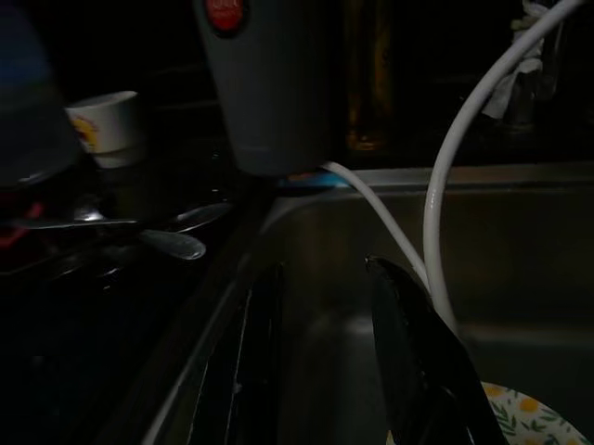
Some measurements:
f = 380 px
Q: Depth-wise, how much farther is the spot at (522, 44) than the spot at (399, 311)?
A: approximately 17.8 cm
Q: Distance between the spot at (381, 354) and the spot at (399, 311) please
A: approximately 1.5 cm
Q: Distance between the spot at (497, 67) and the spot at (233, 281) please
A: approximately 26.0 cm
